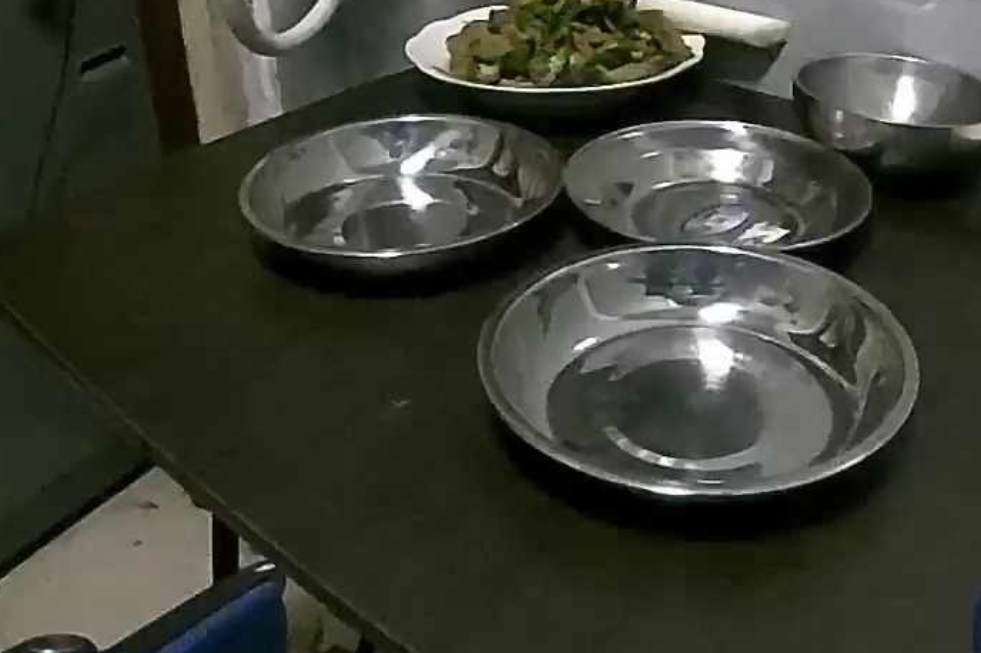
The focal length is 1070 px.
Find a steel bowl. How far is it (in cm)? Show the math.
Pixel: (660, 368)
Edges: (479, 372), (917, 372)
Size in the image = 917 - 479 = 438 px
True size ≈ 15.1 cm
Depth = focal length × true size / size in the image = 1070 × 15.1 / 438 = 36.9 cm
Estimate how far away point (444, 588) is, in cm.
29.5
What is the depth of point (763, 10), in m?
0.700
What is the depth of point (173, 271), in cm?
45.8
